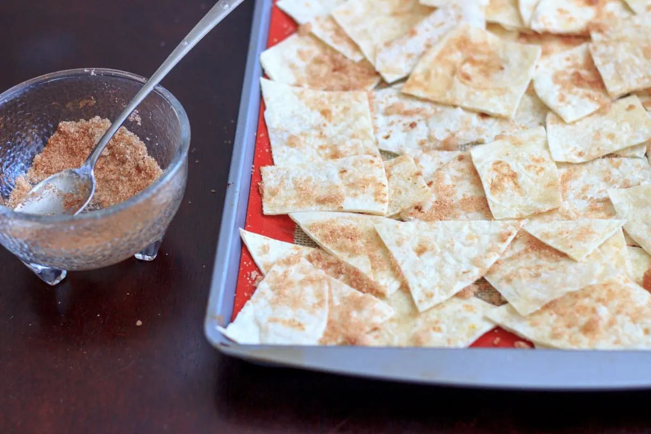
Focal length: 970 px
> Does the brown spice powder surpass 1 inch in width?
Yes
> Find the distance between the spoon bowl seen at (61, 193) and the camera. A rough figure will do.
That's 19 inches.
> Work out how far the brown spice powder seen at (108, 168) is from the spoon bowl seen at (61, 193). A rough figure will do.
They're about 1 inch apart.
